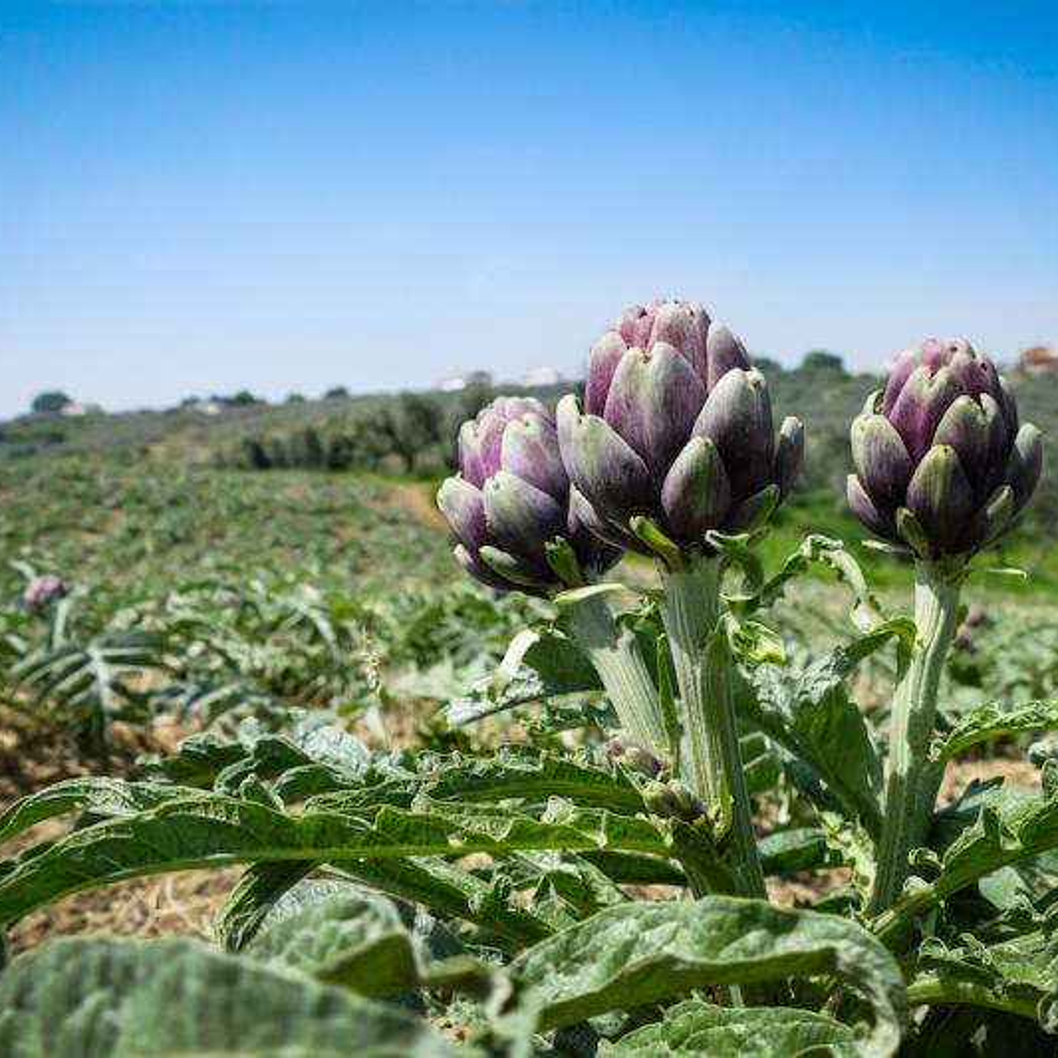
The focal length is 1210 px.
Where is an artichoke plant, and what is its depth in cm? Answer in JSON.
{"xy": [943, 521], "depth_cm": 56.8}
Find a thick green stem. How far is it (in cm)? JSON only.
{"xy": [914, 733], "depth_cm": 57.4}
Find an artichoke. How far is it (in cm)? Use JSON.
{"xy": [673, 433], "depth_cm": 49.8}
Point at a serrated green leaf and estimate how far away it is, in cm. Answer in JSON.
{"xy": [249, 840], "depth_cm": 42.7}
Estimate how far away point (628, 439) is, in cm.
50.1
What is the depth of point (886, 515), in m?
0.590
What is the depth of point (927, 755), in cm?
57.3
